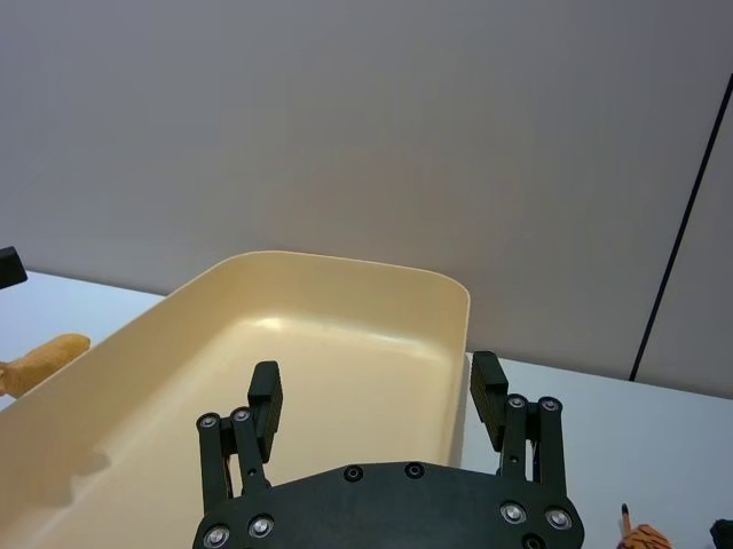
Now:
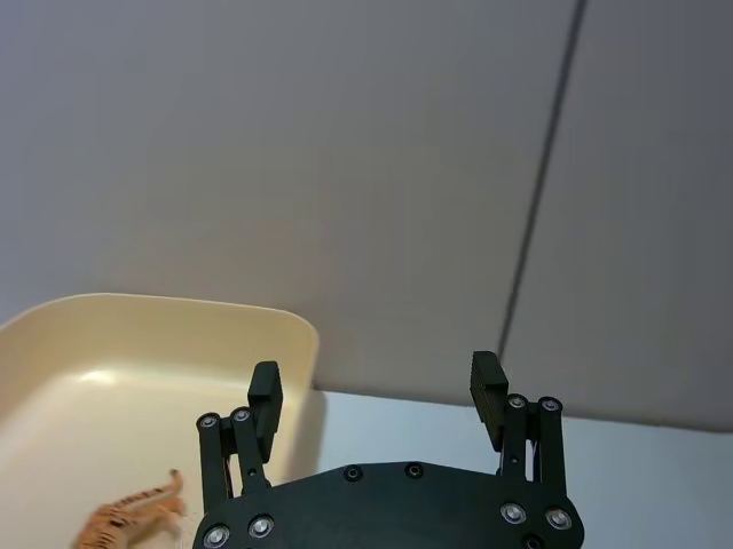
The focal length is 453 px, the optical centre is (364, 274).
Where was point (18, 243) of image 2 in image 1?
[217, 204]
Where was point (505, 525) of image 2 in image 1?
on the gripper
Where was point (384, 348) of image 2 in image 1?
[534, 317]
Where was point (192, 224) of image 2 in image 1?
[365, 189]
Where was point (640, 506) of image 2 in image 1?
out of view
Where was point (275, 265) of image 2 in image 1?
[436, 230]
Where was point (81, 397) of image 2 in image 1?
[258, 338]
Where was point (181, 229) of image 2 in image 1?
[354, 193]
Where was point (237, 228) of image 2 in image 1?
[405, 193]
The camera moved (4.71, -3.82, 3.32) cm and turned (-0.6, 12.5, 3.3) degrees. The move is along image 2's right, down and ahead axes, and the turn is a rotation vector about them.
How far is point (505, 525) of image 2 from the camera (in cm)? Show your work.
Match in image 1: it moves with the camera, so can't triangulate
Depth by eye ≈ 10.0 cm
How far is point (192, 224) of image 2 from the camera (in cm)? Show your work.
Match in image 1: (365, 189)
Lens distortion: small
Without the rotation = (365, 189) rotated by (0.6, -12.5, -3.3) degrees = (259, 185)
Disparity in x = 259 - 192 = 67 px
Pixels from centre = 259 - 364 = -105 px
Depth = (focal length * move right - pixels from centre * move ahead) / disparity = (453 * 4.71 - (-105) * 3.32) / 67 = (2133.63 - (-348.6)) / 67 = 2482.23 / 67 = 37.0 cm
